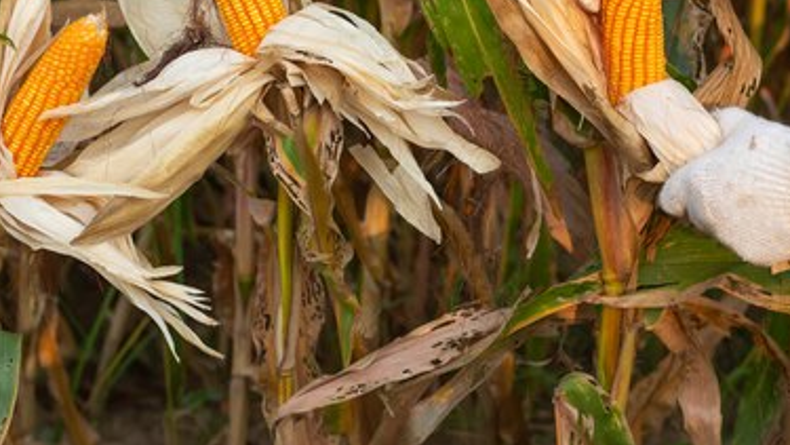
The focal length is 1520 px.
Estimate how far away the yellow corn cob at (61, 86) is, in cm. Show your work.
Opposite edges: (103, 14), (13, 168)
Real span ≈ 22.3 cm
Apparent span = √((103 - 13)² + (168 - 14)²) = 178 px
Depth = focal length · real span / apparent span = 1520 · 22.3 / 178 = 190.4 cm
